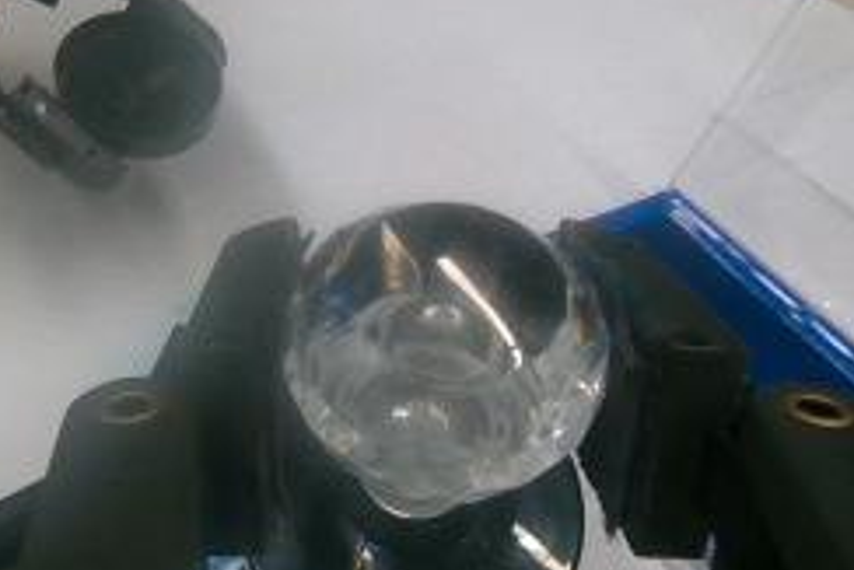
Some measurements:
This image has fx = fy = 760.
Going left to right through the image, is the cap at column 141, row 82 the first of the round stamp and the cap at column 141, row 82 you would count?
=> Yes
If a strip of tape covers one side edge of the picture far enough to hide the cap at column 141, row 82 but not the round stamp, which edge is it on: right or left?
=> Left
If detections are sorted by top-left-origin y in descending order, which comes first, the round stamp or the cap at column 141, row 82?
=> The round stamp
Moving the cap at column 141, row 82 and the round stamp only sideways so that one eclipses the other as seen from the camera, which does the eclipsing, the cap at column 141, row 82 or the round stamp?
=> The round stamp
